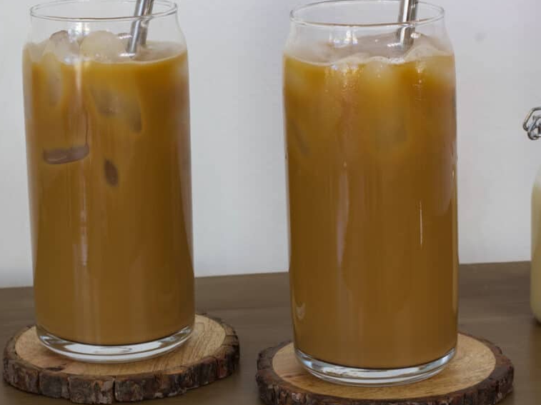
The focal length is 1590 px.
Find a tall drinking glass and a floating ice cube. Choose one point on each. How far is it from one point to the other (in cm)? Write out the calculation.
Tall drinking glass: at (371, 190), depth ≈ 65.8 cm
Floating ice cube: at (117, 107), depth ≈ 68.7 cm
Offset in the image plane ≈ 11.5 cm
Depth offset = 68.7 - 65.8 = 2.9 cm
Total distance = √(offset in the image plane² + depth offset²) = √(11.5² + 2.9²) = 11.9 cm
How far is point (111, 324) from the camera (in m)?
0.710
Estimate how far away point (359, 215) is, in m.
0.662
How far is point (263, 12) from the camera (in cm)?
87.1
